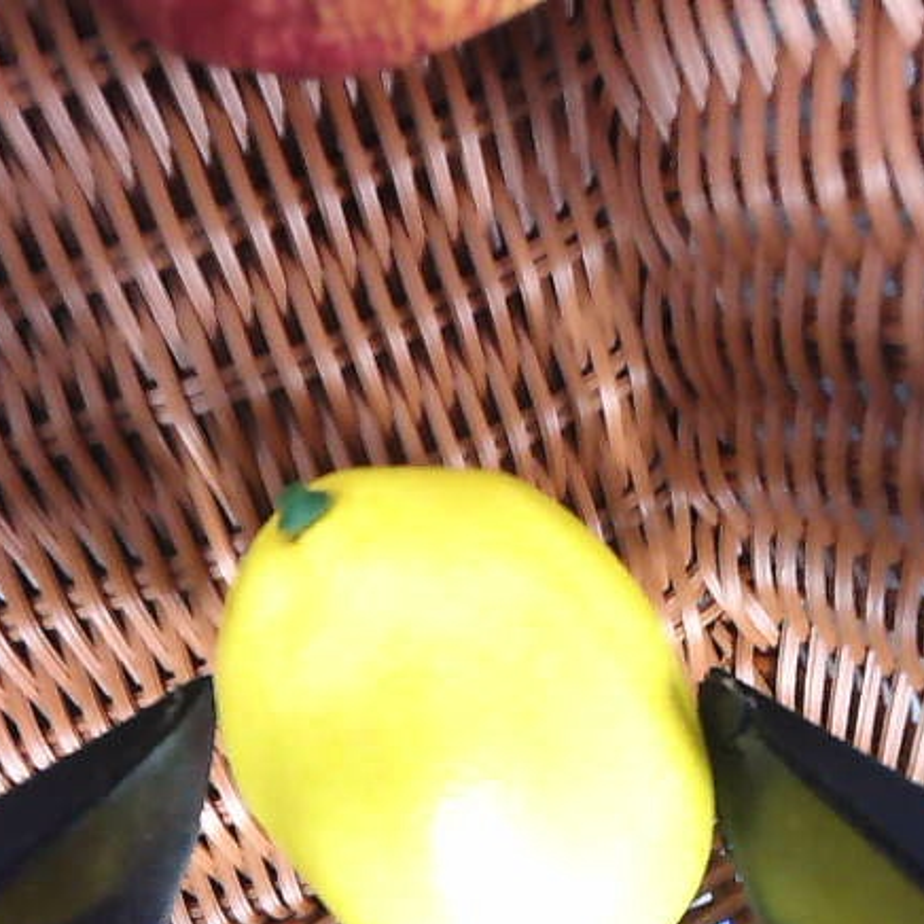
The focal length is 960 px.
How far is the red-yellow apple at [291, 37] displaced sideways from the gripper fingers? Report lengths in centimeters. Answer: 1.5 cm left.
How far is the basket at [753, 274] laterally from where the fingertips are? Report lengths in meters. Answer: 0.040 m right, approximately.
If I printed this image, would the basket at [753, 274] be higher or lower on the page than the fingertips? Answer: The basket at [753, 274] is higher in the image.
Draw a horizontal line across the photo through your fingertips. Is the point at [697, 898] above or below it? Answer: The point at [697, 898] appears below the fingertips in the photo.
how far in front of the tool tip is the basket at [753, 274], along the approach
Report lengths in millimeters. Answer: Approx. 19 mm.
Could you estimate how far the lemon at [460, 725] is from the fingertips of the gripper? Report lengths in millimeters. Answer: 25 mm away.
